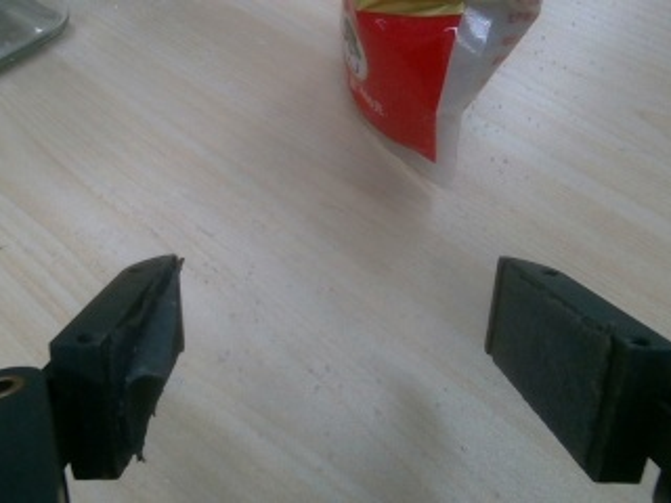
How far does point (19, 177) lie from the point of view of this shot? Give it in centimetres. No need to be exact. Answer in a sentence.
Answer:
The camera is 16 centimetres from point (19, 177).
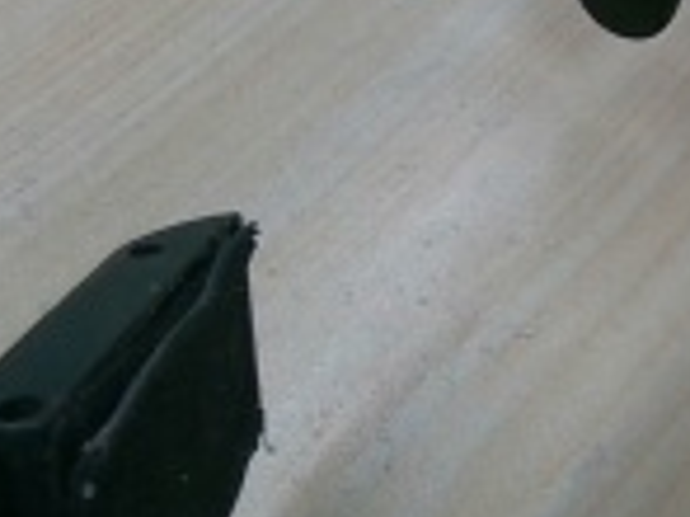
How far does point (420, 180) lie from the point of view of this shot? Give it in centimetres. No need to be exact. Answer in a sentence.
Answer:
The camera is 14 centimetres from point (420, 180).
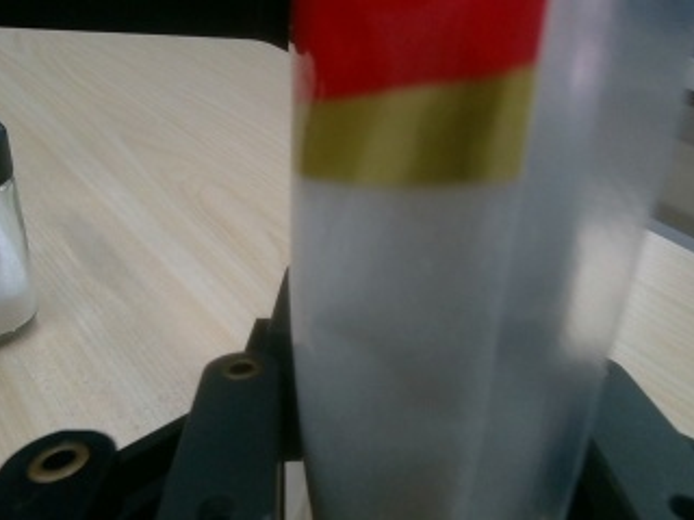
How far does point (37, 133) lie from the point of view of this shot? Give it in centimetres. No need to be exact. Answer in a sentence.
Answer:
The camera is 33 centimetres from point (37, 133).
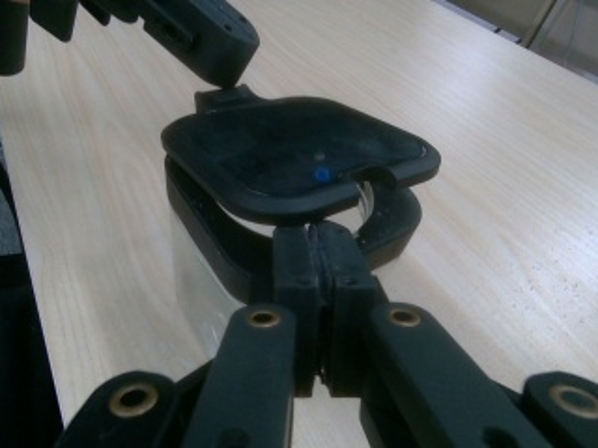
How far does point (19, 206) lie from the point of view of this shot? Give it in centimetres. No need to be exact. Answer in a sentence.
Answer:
The camera is 22 centimetres from point (19, 206).
